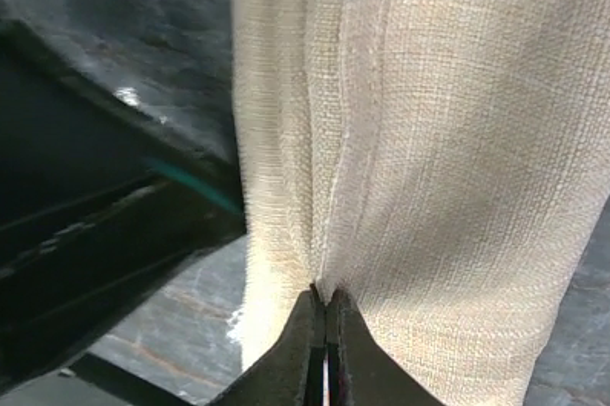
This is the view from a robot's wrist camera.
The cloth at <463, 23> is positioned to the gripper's right.
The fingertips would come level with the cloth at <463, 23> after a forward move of 30 millimeters.
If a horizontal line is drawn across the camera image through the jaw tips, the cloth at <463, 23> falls above it.
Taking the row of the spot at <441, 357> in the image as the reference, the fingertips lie above it.
